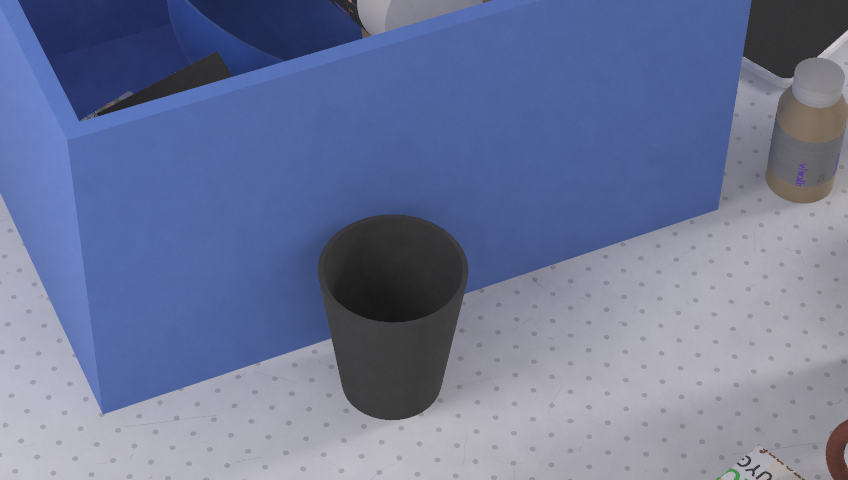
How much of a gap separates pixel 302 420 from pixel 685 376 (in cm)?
22.3

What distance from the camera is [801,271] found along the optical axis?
1.43m

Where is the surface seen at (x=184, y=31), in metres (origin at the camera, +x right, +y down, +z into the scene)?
(-0.139, -0.121, 1.379)

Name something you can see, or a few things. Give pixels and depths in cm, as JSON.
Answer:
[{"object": "bottle", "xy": [808, 133], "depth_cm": 142.5}]

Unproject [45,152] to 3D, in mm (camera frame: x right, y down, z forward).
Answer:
(-201, -46, 1258)

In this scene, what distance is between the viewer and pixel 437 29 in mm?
1245

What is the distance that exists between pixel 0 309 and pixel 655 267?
39.1 centimetres

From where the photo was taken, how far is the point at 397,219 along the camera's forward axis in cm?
132.3

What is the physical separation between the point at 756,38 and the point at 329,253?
39.4cm

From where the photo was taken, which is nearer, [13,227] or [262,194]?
[262,194]

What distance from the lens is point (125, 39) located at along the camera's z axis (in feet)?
5.10

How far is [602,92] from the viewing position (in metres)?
1.34

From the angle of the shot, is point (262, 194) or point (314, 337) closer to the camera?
point (262, 194)

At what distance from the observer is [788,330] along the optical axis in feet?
4.59

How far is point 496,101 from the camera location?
130.4cm

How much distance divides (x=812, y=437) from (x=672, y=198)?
0.587ft

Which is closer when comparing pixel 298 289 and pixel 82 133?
pixel 82 133

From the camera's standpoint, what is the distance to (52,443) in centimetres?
133.2
